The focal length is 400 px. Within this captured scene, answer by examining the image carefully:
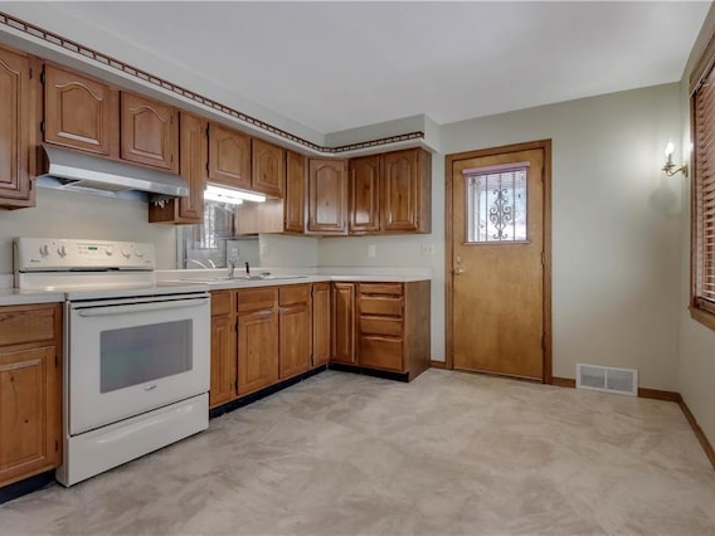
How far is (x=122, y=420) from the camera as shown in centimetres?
205

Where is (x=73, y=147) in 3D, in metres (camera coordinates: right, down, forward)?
(-1.57, -0.67, 2.24)

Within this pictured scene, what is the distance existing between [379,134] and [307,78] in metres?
1.10

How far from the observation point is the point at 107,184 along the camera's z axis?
2405 millimetres

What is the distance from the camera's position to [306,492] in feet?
5.96

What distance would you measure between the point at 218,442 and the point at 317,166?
2.70 metres

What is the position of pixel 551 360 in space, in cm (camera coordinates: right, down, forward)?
(165, 78, 341)

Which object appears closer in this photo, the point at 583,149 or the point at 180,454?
the point at 180,454

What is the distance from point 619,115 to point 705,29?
913 millimetres

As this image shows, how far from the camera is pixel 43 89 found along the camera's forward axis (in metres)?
2.13

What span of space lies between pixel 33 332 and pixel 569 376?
3.62m

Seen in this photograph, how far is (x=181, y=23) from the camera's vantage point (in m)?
2.29

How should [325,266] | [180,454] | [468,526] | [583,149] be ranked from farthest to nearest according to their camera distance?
[325,266]
[583,149]
[180,454]
[468,526]

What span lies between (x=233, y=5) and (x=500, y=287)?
2914mm

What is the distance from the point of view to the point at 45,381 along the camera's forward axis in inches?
72.3

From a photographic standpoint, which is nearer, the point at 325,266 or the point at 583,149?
the point at 583,149

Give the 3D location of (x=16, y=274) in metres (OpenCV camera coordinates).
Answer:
(-1.87, 0.04, 2.22)

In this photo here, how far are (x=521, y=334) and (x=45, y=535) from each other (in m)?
3.33

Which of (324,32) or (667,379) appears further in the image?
(667,379)

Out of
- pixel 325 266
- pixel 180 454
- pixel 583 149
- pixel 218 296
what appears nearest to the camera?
pixel 180 454

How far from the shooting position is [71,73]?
7.30 feet

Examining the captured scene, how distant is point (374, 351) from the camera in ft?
11.8

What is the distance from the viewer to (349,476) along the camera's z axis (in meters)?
1.96
